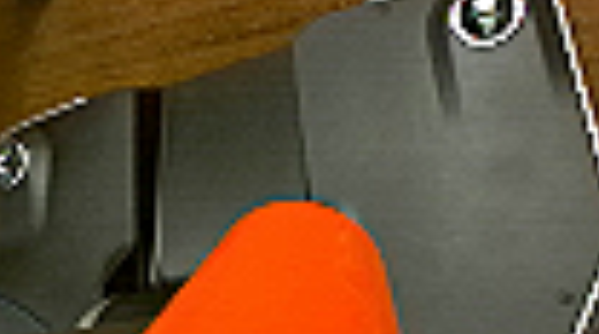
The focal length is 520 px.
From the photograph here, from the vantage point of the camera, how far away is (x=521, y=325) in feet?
1.17

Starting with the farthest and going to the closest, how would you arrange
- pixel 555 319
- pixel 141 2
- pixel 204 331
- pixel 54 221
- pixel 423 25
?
pixel 141 2 → pixel 54 221 → pixel 423 25 → pixel 555 319 → pixel 204 331

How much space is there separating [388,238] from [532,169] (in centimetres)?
12.1

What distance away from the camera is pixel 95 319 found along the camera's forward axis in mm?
407

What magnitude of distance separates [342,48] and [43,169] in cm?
36.8

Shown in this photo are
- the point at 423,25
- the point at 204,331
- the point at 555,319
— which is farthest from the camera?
the point at 423,25

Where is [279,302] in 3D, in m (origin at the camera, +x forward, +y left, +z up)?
(0.117, 0.005, -0.031)

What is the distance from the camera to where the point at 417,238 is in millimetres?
408

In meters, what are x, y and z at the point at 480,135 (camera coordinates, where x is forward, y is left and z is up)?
(0.410, -0.143, 0.025)

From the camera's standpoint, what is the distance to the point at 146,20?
0.82 metres

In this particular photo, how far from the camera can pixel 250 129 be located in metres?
0.55

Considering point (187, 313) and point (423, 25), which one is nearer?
point (187, 313)

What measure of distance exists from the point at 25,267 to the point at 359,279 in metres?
0.53

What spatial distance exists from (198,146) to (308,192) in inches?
5.91

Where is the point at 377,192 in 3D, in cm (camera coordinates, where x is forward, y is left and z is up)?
(43.2, -6.5, -2.2)

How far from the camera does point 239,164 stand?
0.54 metres

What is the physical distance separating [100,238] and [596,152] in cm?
45.8

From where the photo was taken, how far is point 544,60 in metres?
0.41

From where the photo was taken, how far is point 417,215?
0.41 metres

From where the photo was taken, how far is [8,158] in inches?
23.88

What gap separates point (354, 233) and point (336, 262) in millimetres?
39

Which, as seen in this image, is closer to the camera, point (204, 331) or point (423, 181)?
point (204, 331)

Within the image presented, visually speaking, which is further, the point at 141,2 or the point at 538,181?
the point at 141,2
